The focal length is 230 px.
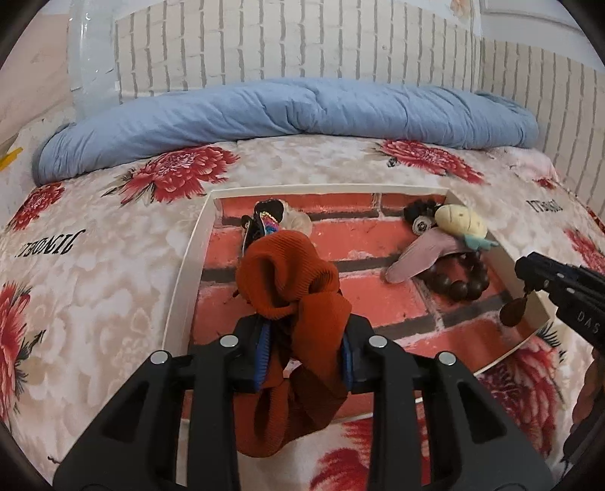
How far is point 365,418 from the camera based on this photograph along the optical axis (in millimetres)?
112

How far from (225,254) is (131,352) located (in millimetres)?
132

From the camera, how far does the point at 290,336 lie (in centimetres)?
9.3

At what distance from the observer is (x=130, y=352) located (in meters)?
0.130

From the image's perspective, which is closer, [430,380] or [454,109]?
[430,380]

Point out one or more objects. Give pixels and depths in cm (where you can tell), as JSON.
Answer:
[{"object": "floral blanket", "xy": [94, 264]}, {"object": "shallow white tray", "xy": [181, 271], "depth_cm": 16.2}, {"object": "wooden bead bracelet", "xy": [462, 285]}, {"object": "rolled blue duvet", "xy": [303, 109], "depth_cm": 49.9}, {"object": "rust-orange fabric scrunchie", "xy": [287, 279], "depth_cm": 9.4}]

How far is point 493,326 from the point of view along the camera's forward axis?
155 mm

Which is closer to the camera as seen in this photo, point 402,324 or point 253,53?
point 402,324

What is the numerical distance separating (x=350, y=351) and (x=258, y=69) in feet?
3.273

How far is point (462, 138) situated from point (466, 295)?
2.118ft

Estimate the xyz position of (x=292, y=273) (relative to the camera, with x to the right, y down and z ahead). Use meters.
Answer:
(-0.004, 0.013, 0.094)

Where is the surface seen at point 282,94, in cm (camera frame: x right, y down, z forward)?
(-4.8, -35.7, 49.1)

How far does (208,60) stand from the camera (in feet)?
2.189

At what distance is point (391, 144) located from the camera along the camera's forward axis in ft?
1.789

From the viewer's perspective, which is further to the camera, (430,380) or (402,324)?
(402,324)

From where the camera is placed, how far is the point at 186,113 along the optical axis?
1.504ft

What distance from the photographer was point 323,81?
0.572 meters

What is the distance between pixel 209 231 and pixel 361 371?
21.7 cm
